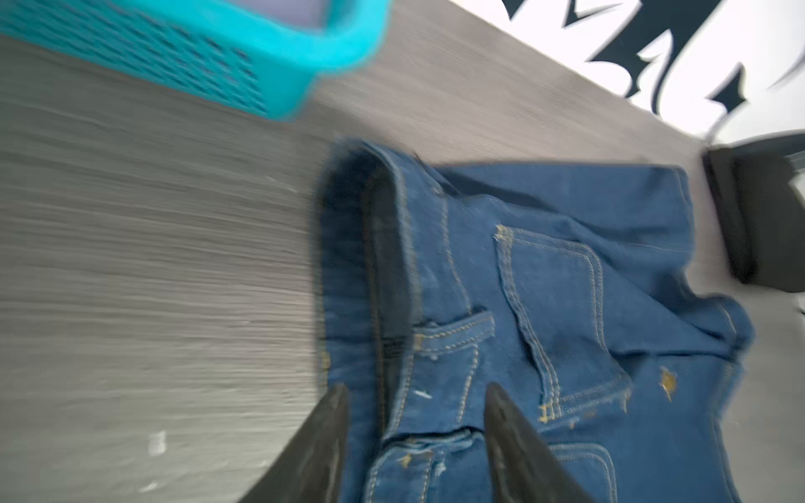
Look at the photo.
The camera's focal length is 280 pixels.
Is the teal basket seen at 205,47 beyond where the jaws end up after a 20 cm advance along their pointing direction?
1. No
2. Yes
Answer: 1
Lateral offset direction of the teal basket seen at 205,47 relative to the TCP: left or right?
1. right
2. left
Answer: 2
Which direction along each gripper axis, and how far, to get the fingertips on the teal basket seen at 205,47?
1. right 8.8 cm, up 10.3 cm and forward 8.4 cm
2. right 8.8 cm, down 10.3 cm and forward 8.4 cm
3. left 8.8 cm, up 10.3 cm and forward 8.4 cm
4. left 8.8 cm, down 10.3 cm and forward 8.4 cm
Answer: 3
